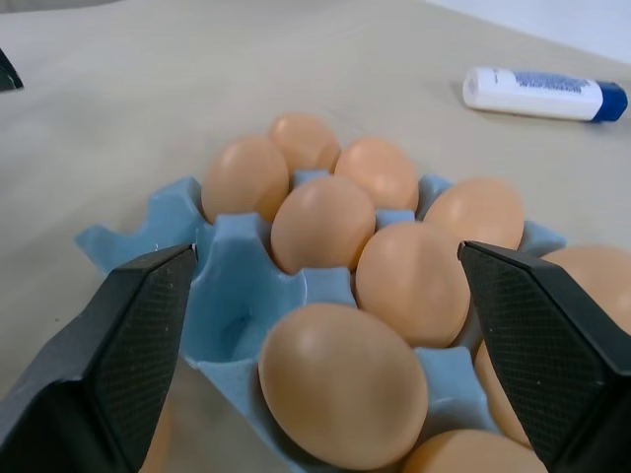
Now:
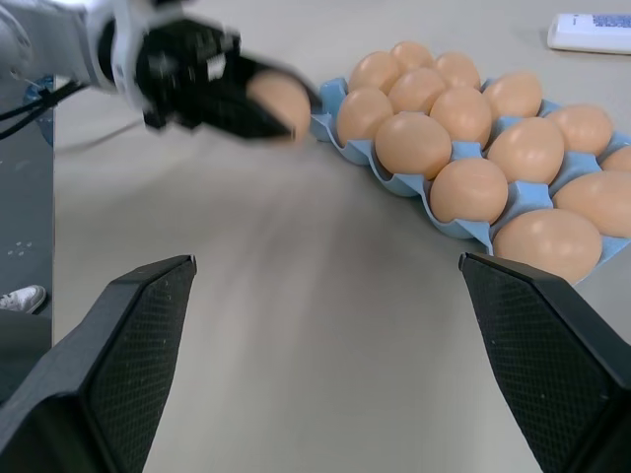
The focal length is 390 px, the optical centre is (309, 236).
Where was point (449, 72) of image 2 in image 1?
[371, 173]
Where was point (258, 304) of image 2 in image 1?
out of view
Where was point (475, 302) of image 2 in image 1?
on the gripper
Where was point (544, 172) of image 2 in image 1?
hidden
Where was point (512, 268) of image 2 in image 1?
on the gripper
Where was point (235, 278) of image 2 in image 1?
out of view
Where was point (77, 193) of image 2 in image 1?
out of view
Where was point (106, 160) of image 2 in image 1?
out of view
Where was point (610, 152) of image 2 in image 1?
out of view
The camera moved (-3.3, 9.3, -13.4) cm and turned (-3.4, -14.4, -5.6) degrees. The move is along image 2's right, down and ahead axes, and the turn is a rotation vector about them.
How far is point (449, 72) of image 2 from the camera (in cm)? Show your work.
In image 1: (371, 173)
Lens distortion: small
Without the rotation = (371, 173) rotated by (3.4, 14.4, 5.6) degrees = (487, 155)
Disparity in y = 155 - 72 = 83 px
Pixels from centre = 155 - 236 = -81 px
Depth = (focal length * move down - pixels from centre * move ahead) / disparity = (390 * 9.3 - (-81) * (-13.4)) / 83 = (3627 - 1085.4) / 83 = 2541.6 / 83 = 30.6 cm
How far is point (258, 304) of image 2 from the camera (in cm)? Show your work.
In image 1: out of view, so can't triangulate
Depth: about 21.3 cm
